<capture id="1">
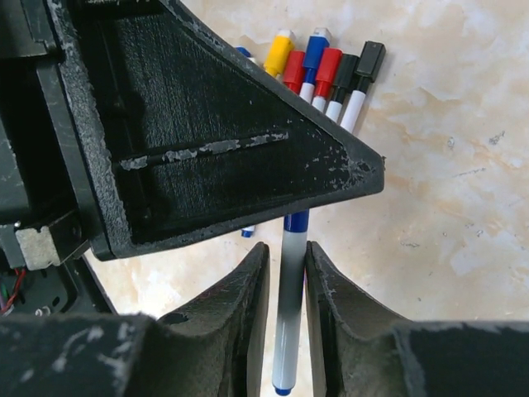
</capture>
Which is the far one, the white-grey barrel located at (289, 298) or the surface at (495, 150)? The surface at (495, 150)
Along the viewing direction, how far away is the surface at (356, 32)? 0.248 metres
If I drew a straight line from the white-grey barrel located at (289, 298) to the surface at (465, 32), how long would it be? 0.202 metres
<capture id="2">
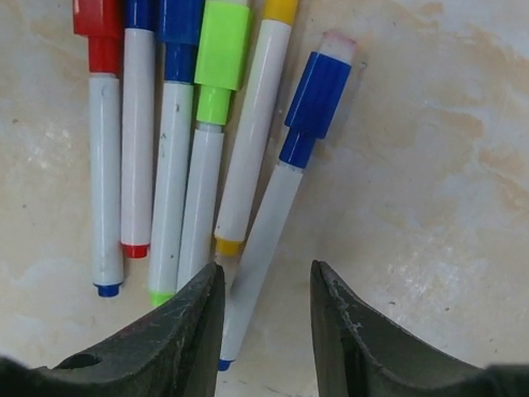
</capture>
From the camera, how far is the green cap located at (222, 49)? 0.136 metres
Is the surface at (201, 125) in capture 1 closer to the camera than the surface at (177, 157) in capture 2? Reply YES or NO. YES
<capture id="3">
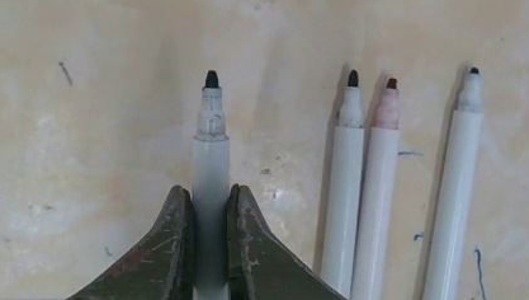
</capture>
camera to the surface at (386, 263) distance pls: 0.183 metres
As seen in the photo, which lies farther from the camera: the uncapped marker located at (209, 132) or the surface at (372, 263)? The surface at (372, 263)
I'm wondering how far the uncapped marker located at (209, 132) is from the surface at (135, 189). 0.038 metres
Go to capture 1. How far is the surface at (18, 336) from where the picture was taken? 0.035 metres
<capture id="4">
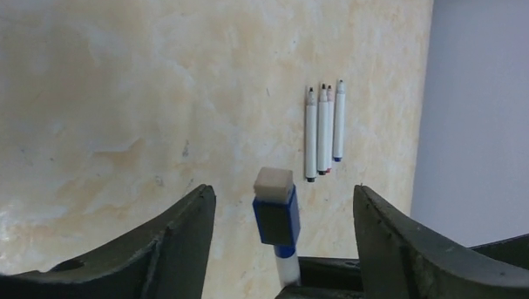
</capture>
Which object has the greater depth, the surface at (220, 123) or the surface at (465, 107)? The surface at (465, 107)
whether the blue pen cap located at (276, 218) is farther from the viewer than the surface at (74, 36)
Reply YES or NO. NO
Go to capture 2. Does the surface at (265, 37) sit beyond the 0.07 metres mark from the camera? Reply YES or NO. YES
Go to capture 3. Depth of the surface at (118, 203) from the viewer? 0.163 metres
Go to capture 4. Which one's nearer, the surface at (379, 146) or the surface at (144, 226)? The surface at (144, 226)
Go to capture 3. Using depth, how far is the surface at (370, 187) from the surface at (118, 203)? 0.078 metres
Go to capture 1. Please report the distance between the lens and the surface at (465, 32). 0.214 metres
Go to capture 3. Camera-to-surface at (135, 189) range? 0.164 metres
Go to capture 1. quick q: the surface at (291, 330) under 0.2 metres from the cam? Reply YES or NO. YES
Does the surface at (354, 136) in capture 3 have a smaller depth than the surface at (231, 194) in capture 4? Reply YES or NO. YES
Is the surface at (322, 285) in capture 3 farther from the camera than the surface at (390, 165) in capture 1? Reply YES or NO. NO
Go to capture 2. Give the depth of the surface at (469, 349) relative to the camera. 0.154 metres
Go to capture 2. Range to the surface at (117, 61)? 0.143 metres
